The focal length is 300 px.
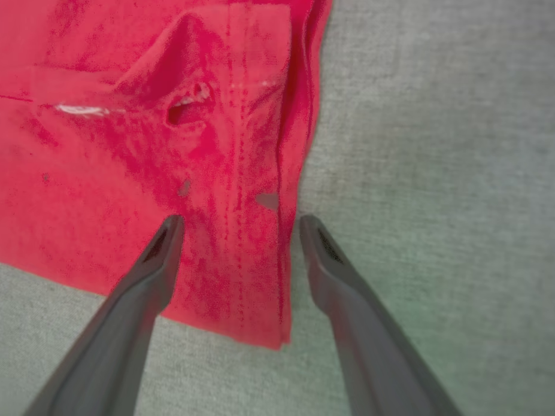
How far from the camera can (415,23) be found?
0.326ft

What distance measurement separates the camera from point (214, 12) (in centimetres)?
8.8

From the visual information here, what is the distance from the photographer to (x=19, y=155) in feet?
0.408

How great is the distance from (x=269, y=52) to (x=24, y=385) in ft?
0.712

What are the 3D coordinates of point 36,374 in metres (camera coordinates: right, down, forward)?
(-0.134, 0.094, 0.143)

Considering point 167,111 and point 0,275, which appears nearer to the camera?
point 167,111

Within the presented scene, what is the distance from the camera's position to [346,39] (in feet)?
0.335

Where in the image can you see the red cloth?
[239,233]

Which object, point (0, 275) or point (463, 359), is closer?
point (463, 359)

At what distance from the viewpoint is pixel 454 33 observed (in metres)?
0.098

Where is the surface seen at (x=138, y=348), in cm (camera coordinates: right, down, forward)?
(-3.3, 3.3, 6.5)

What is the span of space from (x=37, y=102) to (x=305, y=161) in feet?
0.387

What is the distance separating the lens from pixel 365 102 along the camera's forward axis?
0.335 feet

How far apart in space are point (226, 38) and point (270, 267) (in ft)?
0.257

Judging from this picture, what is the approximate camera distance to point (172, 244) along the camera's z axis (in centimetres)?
8.8

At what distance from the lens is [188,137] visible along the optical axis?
0.109 metres

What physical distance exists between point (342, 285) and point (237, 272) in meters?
0.045
